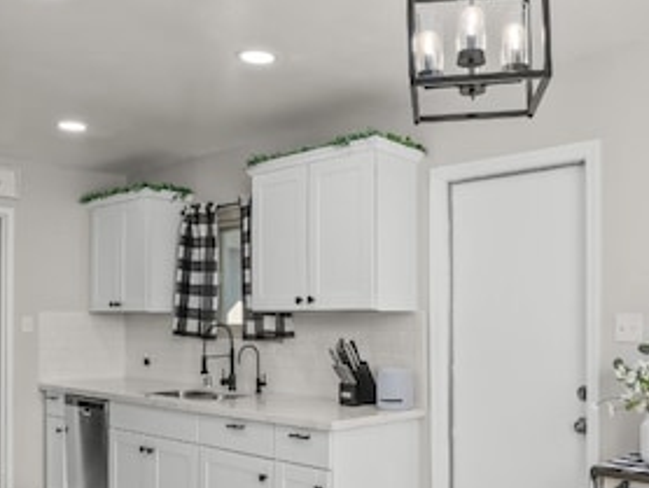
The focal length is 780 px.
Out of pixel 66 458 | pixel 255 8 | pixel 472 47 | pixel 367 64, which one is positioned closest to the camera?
pixel 472 47

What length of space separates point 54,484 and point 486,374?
3254 mm

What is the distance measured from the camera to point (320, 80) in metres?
3.73

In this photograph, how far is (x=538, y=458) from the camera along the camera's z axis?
11.2 ft

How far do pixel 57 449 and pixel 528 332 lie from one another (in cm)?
343

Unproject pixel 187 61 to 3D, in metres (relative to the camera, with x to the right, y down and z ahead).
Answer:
(-0.58, -0.77, 3.49)

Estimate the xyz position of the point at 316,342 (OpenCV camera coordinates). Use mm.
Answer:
(-41, 567, 4434)

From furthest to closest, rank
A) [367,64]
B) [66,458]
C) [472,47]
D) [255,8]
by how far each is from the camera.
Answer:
[66,458], [367,64], [255,8], [472,47]

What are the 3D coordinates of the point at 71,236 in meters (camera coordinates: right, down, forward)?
(-1.79, -0.03, 5.72)

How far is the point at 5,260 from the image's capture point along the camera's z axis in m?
5.38

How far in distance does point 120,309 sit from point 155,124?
1.48 meters

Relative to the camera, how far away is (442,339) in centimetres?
377

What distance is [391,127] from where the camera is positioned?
4.07 meters

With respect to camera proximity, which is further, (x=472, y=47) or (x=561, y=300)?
(x=561, y=300)

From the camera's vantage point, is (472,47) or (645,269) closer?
(472,47)

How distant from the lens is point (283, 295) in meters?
4.20

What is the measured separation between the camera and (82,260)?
5754 millimetres

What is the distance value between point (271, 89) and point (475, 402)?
180cm

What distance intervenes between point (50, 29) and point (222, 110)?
1245 millimetres

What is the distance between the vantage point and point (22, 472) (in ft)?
17.3

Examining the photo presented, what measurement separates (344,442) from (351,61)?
5.48 ft

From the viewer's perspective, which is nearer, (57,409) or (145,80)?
(145,80)

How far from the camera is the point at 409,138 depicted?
12.9 ft
